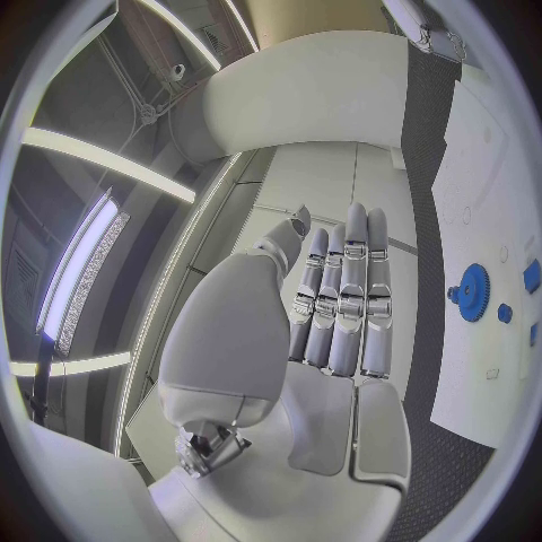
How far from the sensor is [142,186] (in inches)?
40.99

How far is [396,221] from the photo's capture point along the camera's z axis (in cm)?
95.6

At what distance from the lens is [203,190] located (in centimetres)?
145.9

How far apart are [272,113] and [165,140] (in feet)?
3.904

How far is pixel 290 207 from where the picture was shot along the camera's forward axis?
4.032ft

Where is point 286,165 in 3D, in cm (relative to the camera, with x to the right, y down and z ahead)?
(13.6, -88.2, 142.6)

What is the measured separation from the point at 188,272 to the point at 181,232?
332 millimetres

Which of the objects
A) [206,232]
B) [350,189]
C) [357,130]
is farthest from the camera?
[206,232]

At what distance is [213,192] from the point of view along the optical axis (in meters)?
1.566

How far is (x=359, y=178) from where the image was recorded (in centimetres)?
114.7

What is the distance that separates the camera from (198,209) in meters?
1.385

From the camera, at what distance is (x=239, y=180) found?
184.0cm

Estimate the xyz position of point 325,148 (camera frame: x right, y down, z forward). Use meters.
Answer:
(0.557, -1.049, 1.360)

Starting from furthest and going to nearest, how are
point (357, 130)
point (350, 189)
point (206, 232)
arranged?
1. point (206, 232)
2. point (350, 189)
3. point (357, 130)

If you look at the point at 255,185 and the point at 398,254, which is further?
the point at 255,185

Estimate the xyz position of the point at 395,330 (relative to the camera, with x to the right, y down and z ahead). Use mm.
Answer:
(812, 307, 792)

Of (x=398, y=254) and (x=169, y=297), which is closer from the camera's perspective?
(x=398, y=254)

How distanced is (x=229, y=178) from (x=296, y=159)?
876 millimetres

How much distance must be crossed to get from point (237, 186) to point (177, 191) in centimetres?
81.6

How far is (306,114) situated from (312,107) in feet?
0.238

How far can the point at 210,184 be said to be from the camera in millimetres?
1472

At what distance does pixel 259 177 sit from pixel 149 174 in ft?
4.016
